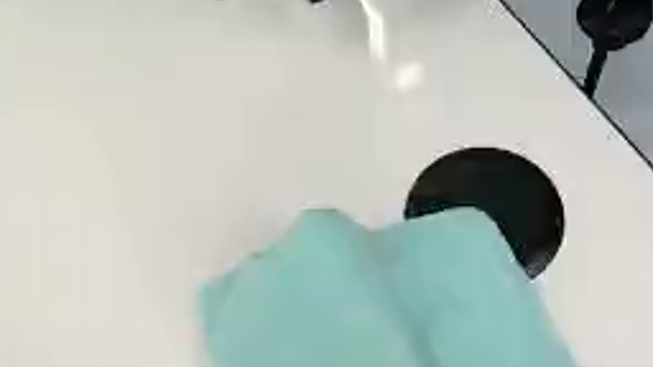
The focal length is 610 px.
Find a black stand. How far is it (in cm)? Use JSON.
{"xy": [616, 11], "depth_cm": 38.9}
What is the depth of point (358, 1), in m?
0.409
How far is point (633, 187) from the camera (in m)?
0.342
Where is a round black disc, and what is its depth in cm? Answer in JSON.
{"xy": [501, 184], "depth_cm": 35.0}
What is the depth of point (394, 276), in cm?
32.4
